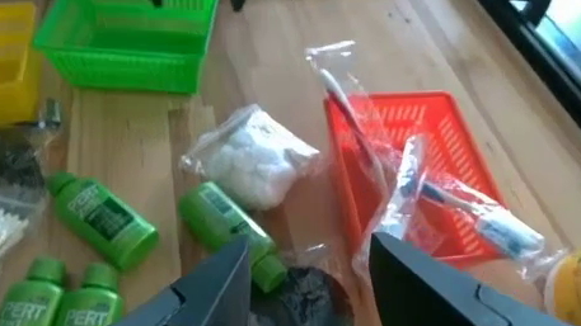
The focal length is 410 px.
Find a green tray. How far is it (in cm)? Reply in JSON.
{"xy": [115, 26], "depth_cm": 44.1}
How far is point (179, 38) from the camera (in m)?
0.443
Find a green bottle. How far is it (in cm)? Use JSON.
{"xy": [93, 211], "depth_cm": 29.9}
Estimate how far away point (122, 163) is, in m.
0.353
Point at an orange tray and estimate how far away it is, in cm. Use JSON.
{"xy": [454, 156], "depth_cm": 33.5}
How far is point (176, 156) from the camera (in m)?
0.361
